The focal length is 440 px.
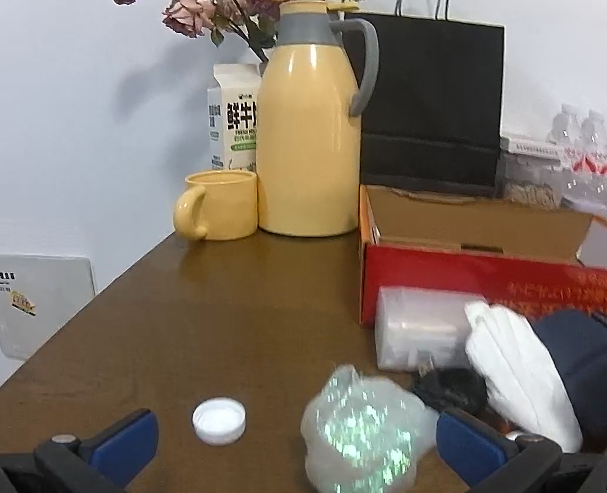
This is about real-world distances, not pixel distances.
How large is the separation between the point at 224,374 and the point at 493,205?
1.314 ft

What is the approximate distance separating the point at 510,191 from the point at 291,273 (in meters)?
0.40

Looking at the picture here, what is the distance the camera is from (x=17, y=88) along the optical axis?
0.82 metres

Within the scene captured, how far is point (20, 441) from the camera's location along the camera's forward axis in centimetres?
20.6

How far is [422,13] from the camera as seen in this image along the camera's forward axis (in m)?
0.68

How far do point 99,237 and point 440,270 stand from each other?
0.81 metres

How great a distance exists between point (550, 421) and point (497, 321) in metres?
0.07

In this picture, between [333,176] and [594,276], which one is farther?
[333,176]

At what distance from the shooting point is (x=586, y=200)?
25.36 inches

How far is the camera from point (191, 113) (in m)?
0.80

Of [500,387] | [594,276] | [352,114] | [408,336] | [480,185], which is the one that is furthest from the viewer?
[480,185]

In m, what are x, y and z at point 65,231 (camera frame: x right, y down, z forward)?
(-0.551, -0.049, 0.915)

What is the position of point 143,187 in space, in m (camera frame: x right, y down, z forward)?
(-0.327, -0.128, 0.857)

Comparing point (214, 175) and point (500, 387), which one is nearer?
point (500, 387)

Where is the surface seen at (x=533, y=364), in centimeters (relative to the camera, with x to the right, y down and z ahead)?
(14.4, 6.9, 24.0)

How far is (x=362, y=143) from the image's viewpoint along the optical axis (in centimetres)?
66.6

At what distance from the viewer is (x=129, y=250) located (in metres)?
0.91

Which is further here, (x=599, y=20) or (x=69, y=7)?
(x=69, y=7)

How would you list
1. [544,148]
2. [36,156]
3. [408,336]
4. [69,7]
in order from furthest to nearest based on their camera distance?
1. [36,156]
2. [69,7]
3. [544,148]
4. [408,336]

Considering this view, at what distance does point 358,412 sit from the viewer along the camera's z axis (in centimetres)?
17.0

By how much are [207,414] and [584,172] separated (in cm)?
74.9

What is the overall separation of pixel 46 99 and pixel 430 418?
3.237 feet

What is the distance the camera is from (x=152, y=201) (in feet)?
2.83
